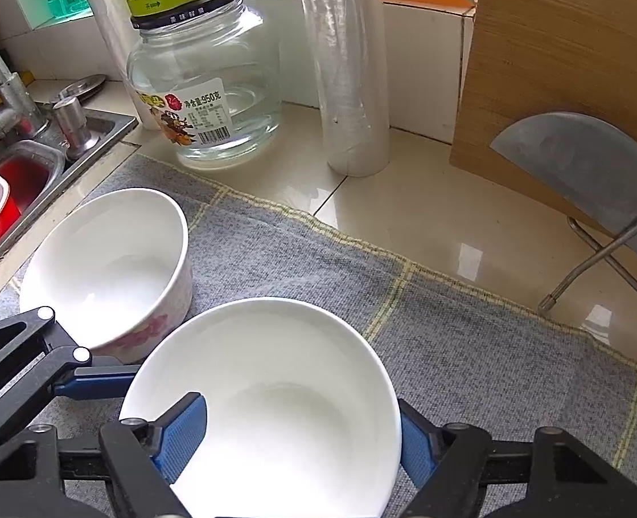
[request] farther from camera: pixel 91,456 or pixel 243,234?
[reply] Pixel 243,234.
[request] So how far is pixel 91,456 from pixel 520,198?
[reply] 286 mm.
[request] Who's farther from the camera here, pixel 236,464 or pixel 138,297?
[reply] Pixel 138,297.
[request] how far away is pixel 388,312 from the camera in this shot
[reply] 227 mm.
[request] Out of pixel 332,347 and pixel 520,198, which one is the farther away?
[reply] Pixel 520,198.
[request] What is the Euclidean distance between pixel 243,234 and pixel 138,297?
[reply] 79 mm.
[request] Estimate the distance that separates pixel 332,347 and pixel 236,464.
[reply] 59 mm.
